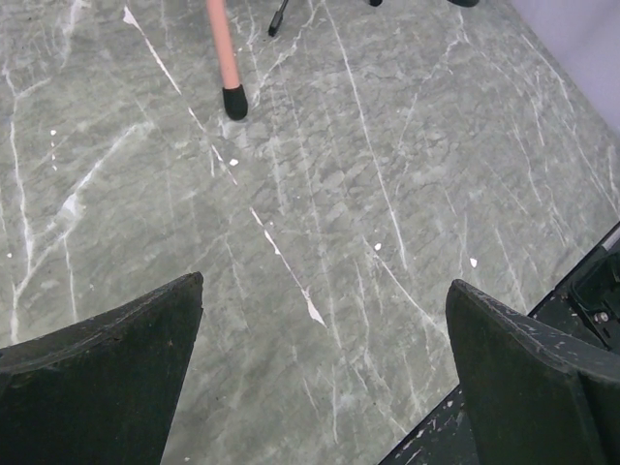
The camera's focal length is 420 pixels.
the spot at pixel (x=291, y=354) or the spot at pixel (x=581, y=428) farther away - The spot at pixel (x=291, y=354)
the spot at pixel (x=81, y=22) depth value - 14 inches
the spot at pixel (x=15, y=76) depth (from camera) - 13 inches
